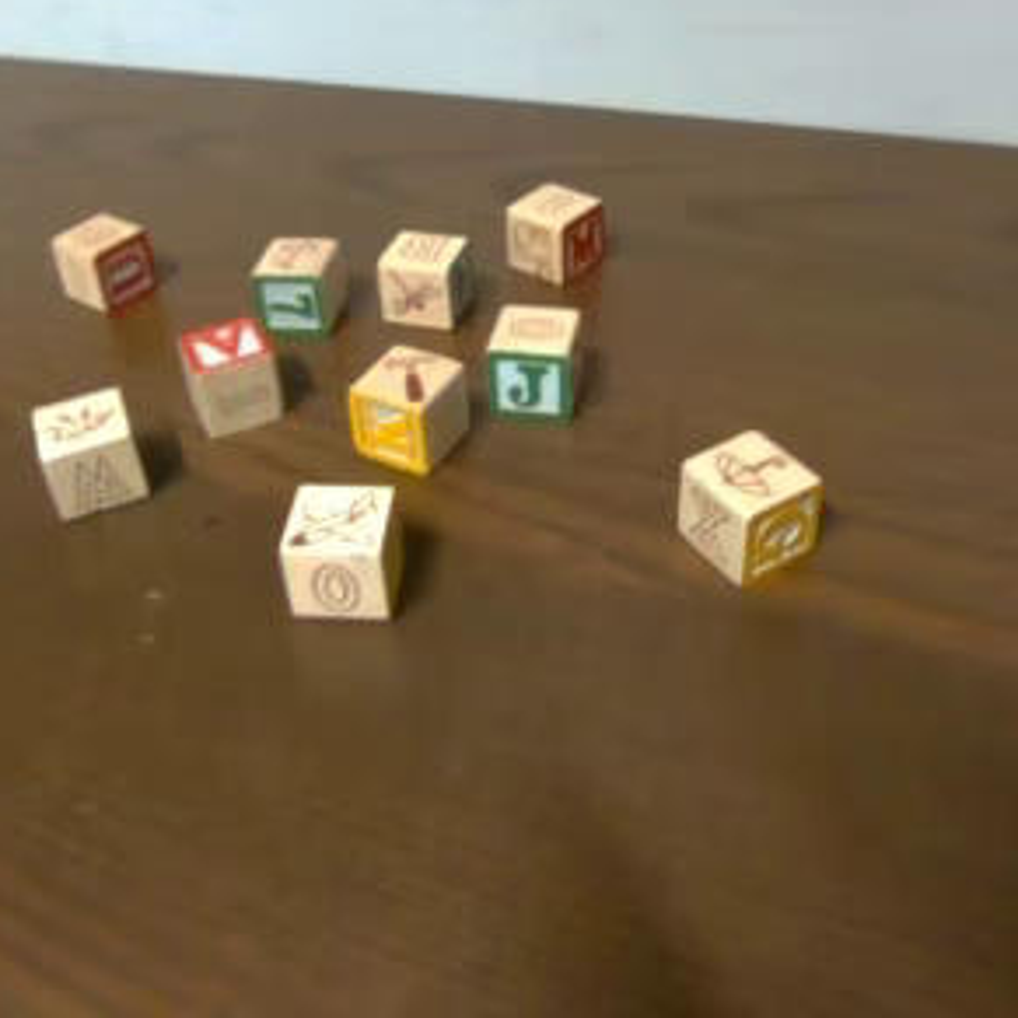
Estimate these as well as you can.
Question: With respect to the red-faced cube at pixel (106, 271), does the block at pixel (753, 491) appear down or up in the frame?
Answer: down

Question: If the robot picked up the block at pixel (753, 491) and set it down at the red-faced cube at pixel (106, 271), would the object move farther from the camera or closer to the camera?
Answer: farther

Question: right or left: where does the red-faced cube at pixel (106, 271) have to go to get to the block at pixel (753, 491)?
Answer: right

